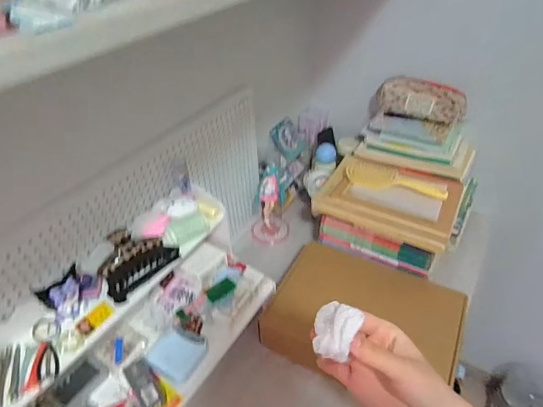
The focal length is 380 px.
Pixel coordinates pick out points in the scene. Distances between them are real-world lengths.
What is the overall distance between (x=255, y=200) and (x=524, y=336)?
132.0 centimetres

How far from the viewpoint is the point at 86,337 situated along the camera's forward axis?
0.55 m

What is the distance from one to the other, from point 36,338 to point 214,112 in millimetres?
500

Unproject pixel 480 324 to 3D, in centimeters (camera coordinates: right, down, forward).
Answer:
(92.0, 53.0, 166.5)

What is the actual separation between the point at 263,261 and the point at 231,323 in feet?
1.10

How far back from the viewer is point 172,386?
24.24 inches

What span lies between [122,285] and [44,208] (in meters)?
0.17

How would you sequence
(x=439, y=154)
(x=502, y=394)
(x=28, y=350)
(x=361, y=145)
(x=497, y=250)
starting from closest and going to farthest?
(x=28, y=350), (x=439, y=154), (x=361, y=145), (x=502, y=394), (x=497, y=250)

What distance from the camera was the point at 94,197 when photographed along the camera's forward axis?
60.2cm

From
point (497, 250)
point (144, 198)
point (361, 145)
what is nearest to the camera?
point (144, 198)

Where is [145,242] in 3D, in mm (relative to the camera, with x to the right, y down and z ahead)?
(-217, 67, 651)

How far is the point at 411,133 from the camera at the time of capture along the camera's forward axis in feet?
3.08

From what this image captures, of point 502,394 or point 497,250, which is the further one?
point 497,250

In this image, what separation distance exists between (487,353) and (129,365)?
1.62m

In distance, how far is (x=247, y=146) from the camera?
3.080 feet

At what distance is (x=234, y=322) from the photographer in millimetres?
705

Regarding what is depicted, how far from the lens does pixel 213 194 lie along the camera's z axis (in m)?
0.87

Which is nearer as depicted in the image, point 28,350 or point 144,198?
point 28,350

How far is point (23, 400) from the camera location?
48.0cm

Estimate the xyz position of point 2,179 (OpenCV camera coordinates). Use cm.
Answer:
(-34.1, -3.1, 48.1)

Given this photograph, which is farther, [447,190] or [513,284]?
[513,284]

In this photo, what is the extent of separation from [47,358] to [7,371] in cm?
4.9

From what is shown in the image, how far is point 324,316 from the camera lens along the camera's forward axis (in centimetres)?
31.0
